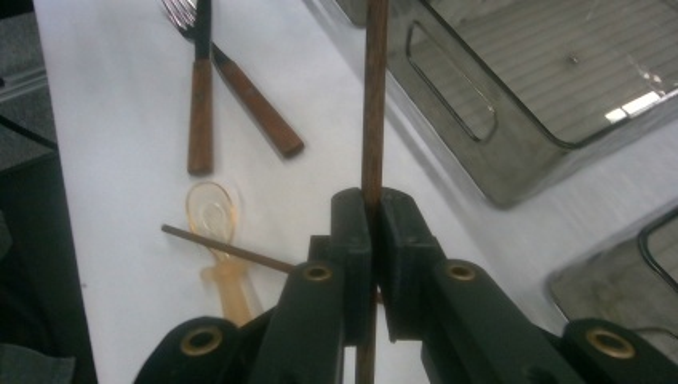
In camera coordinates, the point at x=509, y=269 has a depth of 20.3 centimetres.
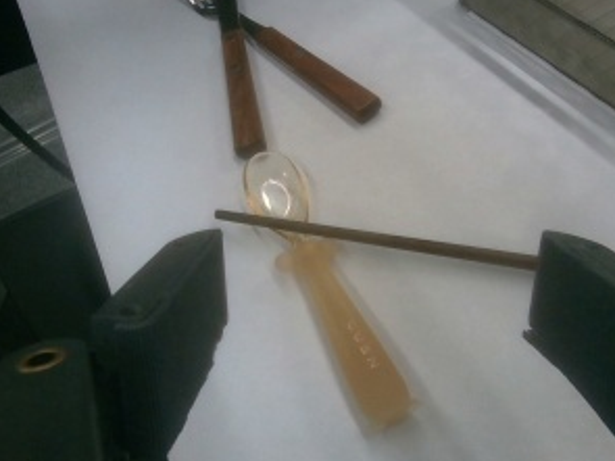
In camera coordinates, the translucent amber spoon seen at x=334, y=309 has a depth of 18.0 centimetres.
